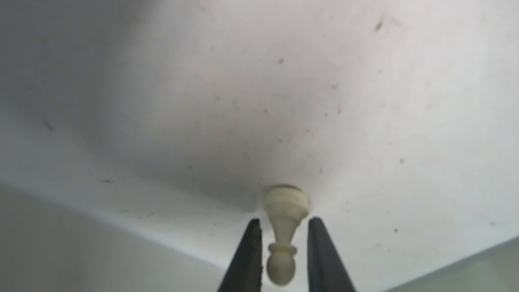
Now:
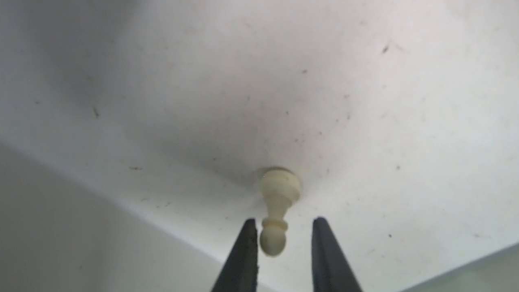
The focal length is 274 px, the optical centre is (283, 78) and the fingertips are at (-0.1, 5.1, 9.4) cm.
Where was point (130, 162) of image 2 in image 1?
[99, 175]
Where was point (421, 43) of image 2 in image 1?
[423, 14]
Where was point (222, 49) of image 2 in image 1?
[177, 43]
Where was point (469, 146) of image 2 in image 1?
[484, 131]
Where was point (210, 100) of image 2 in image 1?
[174, 104]
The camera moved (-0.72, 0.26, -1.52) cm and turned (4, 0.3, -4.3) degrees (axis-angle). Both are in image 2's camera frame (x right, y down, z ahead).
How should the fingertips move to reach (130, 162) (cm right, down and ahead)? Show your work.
In image 1: (99, 175)
Lens distortion: small
Corrected for the turn = (99, 175) rotated by (-4, -0.3, 4.3) degrees = (84, 183)
Shift in x = 84 - 130 = -46 px
Pixels from centre = 84 - 283 = -199 px
Depth = (focal length × move right - pixels from centre × move ahead) / shift = (274 × (-0.72) - (-199) × (-1.52)) / (-46) = (-197.28 - 302.48) / (-46) = -499.76 / (-46) = 10.9 cm
Right of the camera ≈ -6.2 cm
Down from the camera ≈ 3.1 cm
Offset = (right, down, depth) - fingertips = (-6.2, 3.1, 10.9) - (-0.1, 5.1, 9.4) = (-6.1, -2.0, 1.5) cm
Would the fingertips close on that exact spot? no
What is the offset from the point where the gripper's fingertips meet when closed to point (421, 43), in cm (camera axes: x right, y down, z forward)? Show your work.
In image 1: (423, 14)
Lens distortion: small
Corrected for the turn = (423, 14) rotated by (-4, -0.3, 4.3) degrees = (423, 44)
Shift in x = 423 - 421 = 2 px, too small to triangulate
Depth ≈ 7.6 cm
Right of the camera = (x - centre x) × depth / focal length = (421 - 283) × 7.6 / 274 = 3.8 cm
Down from the camera = (y - centre y) × depth / focal length = (43 - 78) × 7.6 / 274 = -1.0 cm
Offset = (right, down, depth) - fingertips = (3.8, -1.0, 7.6) - (-0.1, 5.1, 9.4) = (3.9, -6.1, -1.8) cm
Would the fingertips close on that exact spot? no
